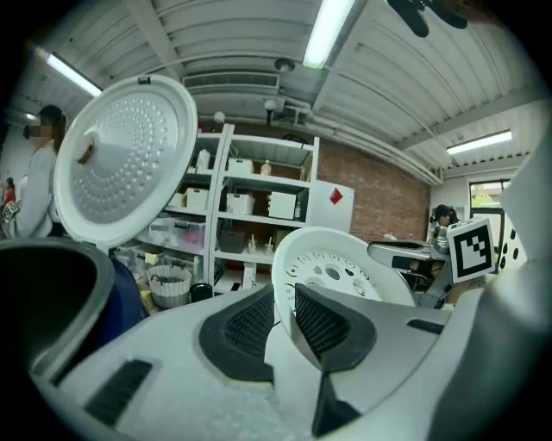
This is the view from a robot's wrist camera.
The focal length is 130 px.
Q: Would you say the surface at (246,134) lies more than 4.6 feet from where the camera is? (yes/no)
A: yes
Q: From where this photo was taken, how far away is the surface at (266,205)?
A: about 6.0 feet
Q: Distance, the surface at (361,199) to the surface at (209,189)?
A: about 8.1 feet
Q: camera to the surface at (229,118) distance pls
A: about 5.2 feet
Q: Work out how far the surface at (209,189) is from the camera's viewpoint.
A: about 5.6 feet
Q: Tell me: the surface at (361,199) or the surface at (238,152), which is nearer the camera?
A: the surface at (238,152)
Q: Let me check the distance from the surface at (266,205) to the surface at (229,118).
A: about 4.8 feet
Q: Can you tell how far the surface at (232,151) is from the camera?
A: about 5.0 feet
